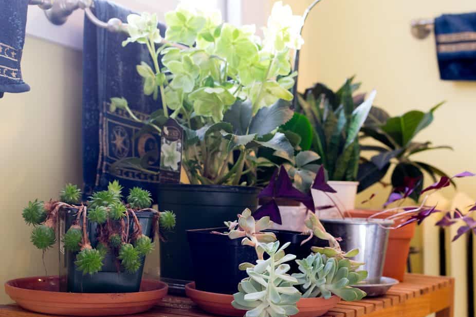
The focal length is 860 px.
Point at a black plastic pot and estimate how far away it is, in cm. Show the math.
Pixel: (231, 255)
Edge pixels: (194, 263), (311, 242)
Size in pixels = sqrt((311 - 194)**2 + (263 - 242)**2) = 119 px
Actual size ~ 14.8 cm
Distance = focal length * actual size / size in pixels = 860 * 14.8 / 119 = 107.0 cm
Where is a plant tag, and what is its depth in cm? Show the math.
Pixel: (171, 152)
Edge pixels: (169, 183), (172, 118)
Size in pixels = sqrt((172 - 169)**2 + (183 - 118)**2) = 65 px
Actual size ~ 8.8 cm
Distance = focal length * actual size / size in pixels = 860 * 8.8 / 65 = 116.4 cm
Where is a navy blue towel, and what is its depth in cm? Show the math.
Pixel: (118, 124)
Edge pixels: (104, 0), (125, 193)
Size in pixels = sqrt((125 - 104)**2 + (193 - 0)**2) = 194 px
Actual size ~ 28.5 cm
Distance = focal length * actual size / size in pixels = 860 * 28.5 / 194 = 126.3 cm
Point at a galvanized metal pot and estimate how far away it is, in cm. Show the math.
Pixel: (363, 241)
Edge pixels: (343, 219), (383, 268)
Size in pixels = sqrt((383 - 343)**2 + (268 - 219)**2) = 63 px
Actual size ~ 9.1 cm
Distance = focal length * actual size / size in pixels = 860 * 9.1 / 63 = 124.2 cm
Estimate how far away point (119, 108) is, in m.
1.28
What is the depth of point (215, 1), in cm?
172.5
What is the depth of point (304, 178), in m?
1.20
